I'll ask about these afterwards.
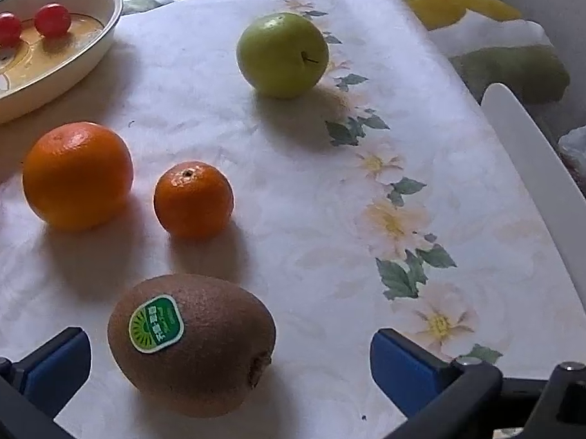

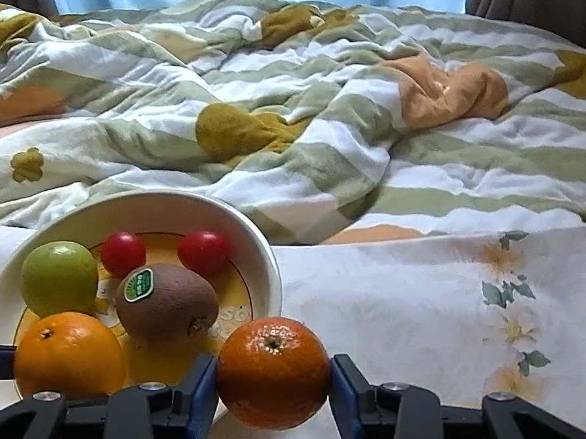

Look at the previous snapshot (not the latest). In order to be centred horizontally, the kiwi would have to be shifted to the right.
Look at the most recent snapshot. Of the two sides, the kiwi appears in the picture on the left.
